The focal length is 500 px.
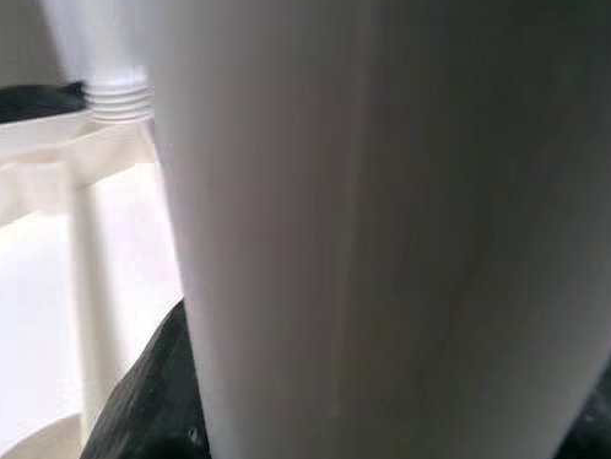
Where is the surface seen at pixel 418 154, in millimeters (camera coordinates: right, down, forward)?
(11, -7, 47)

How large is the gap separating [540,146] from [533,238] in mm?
10

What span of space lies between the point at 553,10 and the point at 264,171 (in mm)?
29

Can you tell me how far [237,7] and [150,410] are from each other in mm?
46

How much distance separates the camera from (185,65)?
2.00 inches

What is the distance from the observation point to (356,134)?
4.6cm

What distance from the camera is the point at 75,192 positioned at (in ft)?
0.849

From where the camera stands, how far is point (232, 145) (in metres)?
0.051

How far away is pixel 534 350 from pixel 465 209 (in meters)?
0.023

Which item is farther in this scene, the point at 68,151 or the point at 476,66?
the point at 68,151

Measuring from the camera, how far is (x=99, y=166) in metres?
0.276

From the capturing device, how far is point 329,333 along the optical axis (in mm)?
54

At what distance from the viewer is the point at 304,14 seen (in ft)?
0.144

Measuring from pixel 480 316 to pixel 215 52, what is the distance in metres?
0.039

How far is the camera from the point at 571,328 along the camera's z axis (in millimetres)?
63

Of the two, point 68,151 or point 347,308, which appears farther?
point 68,151

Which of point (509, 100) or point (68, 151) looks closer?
point (509, 100)

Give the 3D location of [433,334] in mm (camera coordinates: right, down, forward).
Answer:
(14, 11, 54)

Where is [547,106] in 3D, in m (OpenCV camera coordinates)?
(0.022, -0.011, 0.046)

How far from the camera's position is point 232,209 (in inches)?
2.10
